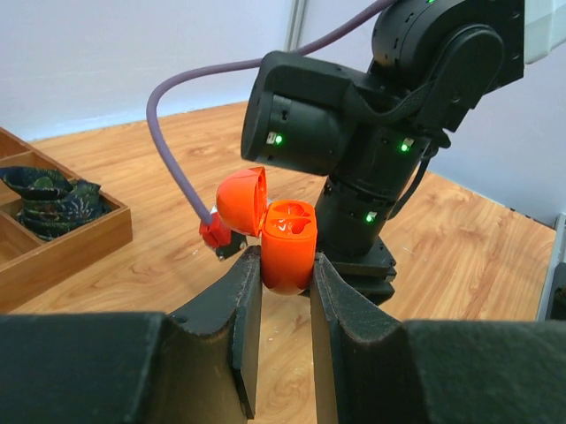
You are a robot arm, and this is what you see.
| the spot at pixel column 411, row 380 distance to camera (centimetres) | 3 |
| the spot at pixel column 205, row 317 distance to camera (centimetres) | 8 |
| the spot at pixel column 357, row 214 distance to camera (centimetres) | 25 |
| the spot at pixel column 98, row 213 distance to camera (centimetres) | 37 |
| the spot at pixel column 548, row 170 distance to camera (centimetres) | 67 |
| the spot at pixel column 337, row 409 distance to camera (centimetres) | 6 |
